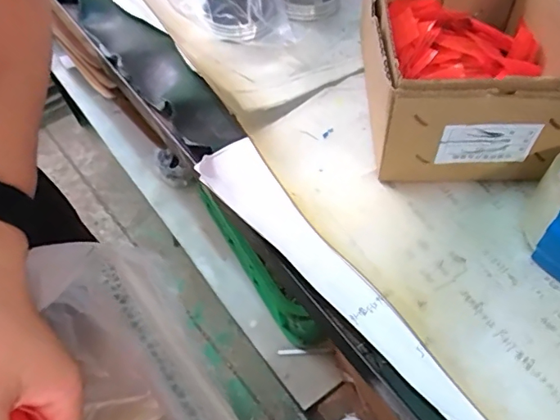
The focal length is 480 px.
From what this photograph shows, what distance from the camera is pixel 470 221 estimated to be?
0.355 metres

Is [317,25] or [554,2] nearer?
[554,2]

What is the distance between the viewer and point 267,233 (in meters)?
0.339

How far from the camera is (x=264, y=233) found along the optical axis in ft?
1.114

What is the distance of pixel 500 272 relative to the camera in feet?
1.077

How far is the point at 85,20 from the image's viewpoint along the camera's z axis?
1.775ft

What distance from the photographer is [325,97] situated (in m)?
0.444

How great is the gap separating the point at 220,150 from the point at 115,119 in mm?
747

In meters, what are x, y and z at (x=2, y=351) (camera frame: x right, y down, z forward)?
(-0.134, 0.069, 0.241)

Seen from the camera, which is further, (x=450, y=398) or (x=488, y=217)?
(x=488, y=217)

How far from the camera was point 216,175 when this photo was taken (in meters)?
0.380

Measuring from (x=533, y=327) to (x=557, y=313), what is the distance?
2.0cm

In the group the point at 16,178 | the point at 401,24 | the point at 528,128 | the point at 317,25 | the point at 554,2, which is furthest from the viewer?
the point at 317,25

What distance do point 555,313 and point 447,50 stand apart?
0.224 metres

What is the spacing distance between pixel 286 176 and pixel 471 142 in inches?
5.50

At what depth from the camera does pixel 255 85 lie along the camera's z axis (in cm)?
45.7

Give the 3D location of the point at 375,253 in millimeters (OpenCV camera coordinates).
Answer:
(70, 32, 341)

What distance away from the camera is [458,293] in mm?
320

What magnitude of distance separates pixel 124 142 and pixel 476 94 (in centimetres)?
83.5

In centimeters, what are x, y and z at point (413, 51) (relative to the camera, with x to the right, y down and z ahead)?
(11.2, -13.1, 39.4)

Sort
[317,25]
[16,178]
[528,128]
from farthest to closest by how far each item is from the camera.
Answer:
[317,25] → [528,128] → [16,178]

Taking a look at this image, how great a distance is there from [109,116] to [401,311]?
0.921 m

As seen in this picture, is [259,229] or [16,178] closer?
[16,178]
